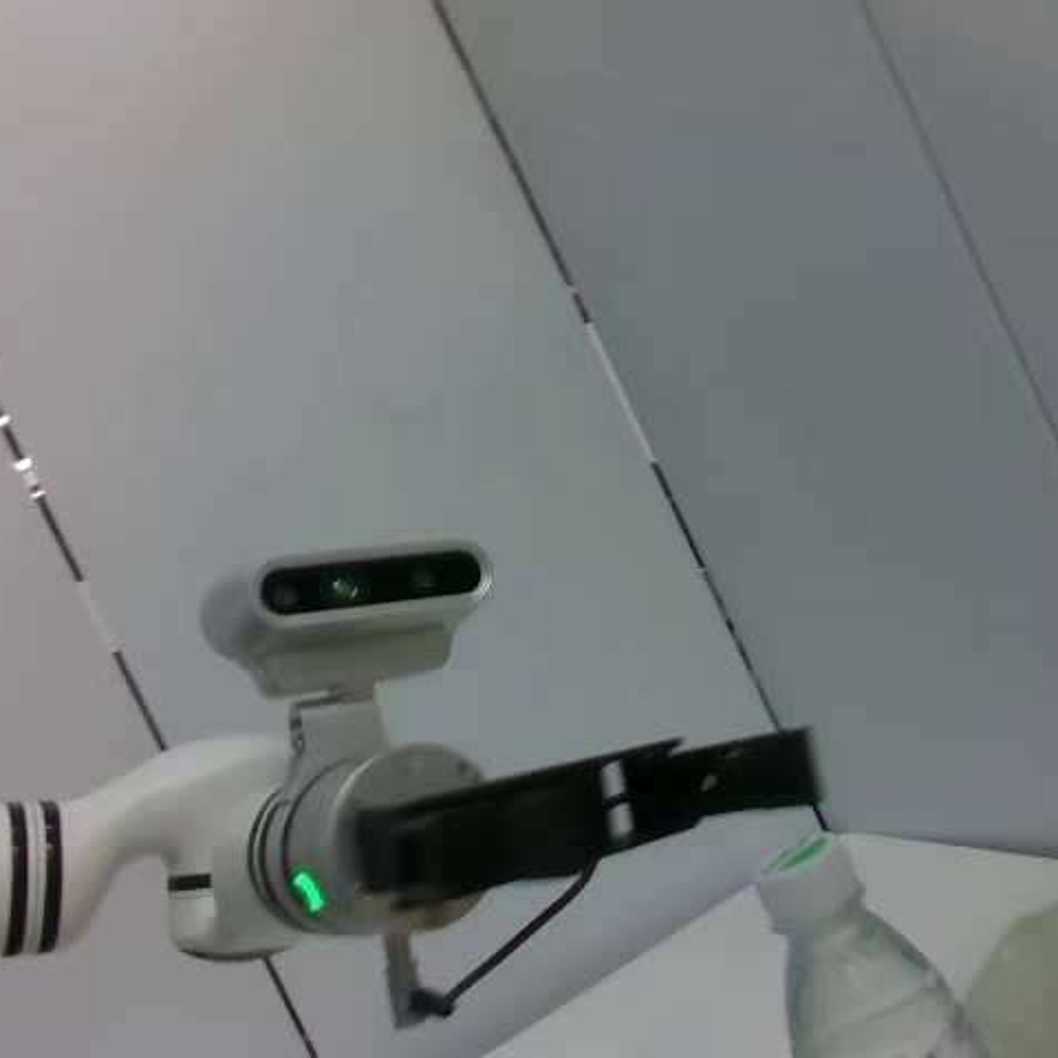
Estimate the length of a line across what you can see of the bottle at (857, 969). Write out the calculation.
True size ≈ 4.5 cm
Opposite edges: (787, 1015), (906, 939)
Size in the image = √((906 - 787)² + (1015 - 939)²) = 141 px
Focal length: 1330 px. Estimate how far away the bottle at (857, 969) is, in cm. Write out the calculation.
Depth = focal length · true size / size in the image = 1330 · 4.5 / 141 = 42.4 cm
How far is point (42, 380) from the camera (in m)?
0.830
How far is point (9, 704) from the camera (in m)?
0.808
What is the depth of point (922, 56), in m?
0.621
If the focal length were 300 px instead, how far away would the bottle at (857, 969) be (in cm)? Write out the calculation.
Depth = focal length · true size / size in the image = 300 · 4.5 / 141 = 9.6 cm
